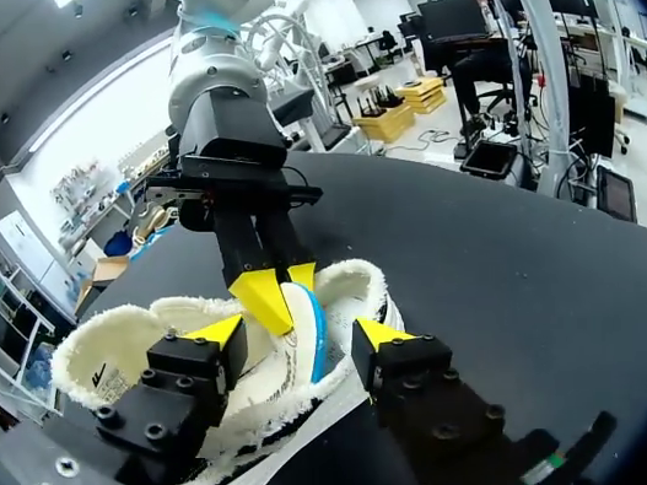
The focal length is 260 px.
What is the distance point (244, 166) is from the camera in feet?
0.518

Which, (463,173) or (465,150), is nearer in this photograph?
(463,173)

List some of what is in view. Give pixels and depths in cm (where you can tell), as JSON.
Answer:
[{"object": "insole", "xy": [311, 329], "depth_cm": 12.1}, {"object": "shoe", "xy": [127, 355]}]

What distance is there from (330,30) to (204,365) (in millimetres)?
6340

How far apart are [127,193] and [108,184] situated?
549 millimetres

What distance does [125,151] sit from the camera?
3.149m

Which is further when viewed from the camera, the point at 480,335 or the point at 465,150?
the point at 465,150

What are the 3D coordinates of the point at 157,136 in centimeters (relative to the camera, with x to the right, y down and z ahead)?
(-268.3, -170.3, 334.7)

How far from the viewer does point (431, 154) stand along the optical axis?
1716mm

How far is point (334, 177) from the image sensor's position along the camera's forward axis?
354 mm

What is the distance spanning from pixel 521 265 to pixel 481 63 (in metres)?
1.677

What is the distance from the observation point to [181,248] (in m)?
0.410

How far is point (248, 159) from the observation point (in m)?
0.161

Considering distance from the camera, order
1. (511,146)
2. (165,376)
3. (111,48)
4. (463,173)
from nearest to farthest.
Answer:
(165,376) → (463,173) → (511,146) → (111,48)

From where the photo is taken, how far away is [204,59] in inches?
6.41

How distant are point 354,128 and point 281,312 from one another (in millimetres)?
1861

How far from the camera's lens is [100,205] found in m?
2.996

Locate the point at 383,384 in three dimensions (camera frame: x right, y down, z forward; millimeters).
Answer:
(19, 44, 71)
